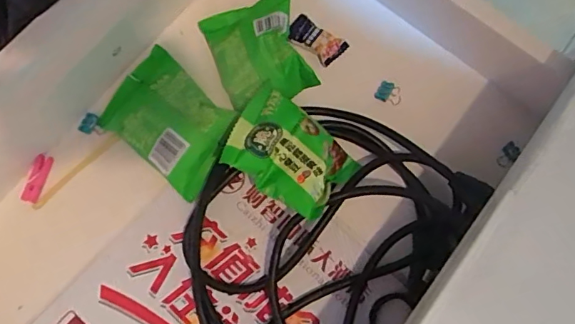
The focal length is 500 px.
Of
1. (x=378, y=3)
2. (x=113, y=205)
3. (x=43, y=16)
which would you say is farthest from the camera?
(x=378, y=3)

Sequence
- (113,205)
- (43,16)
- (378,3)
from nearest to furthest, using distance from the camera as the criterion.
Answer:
1. (43,16)
2. (113,205)
3. (378,3)

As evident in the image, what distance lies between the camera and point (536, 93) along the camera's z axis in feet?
1.258

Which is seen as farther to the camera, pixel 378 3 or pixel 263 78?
pixel 378 3

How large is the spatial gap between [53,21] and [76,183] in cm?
11.6

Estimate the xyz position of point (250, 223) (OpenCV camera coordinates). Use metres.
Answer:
(-0.027, 0.045, 0.370)

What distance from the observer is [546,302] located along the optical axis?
272mm

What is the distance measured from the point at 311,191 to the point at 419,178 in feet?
0.311

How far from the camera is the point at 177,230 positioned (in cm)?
36.8

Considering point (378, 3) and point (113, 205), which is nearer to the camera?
point (113, 205)

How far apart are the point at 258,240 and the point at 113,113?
0.470 ft

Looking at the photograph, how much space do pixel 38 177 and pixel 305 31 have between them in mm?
232

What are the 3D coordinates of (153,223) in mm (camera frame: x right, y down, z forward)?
(-99, 45, 369)

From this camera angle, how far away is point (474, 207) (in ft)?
1.151

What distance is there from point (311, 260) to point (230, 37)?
17.9 cm

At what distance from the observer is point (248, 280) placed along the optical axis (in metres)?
0.361

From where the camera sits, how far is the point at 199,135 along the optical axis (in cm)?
36.2

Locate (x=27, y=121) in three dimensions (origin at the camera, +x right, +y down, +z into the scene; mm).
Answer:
(-181, -28, 350)

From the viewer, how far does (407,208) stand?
375 millimetres

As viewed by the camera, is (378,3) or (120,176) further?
(378,3)

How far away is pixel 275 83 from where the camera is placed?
0.366 meters

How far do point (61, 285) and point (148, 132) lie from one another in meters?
0.124

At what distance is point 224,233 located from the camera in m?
0.369
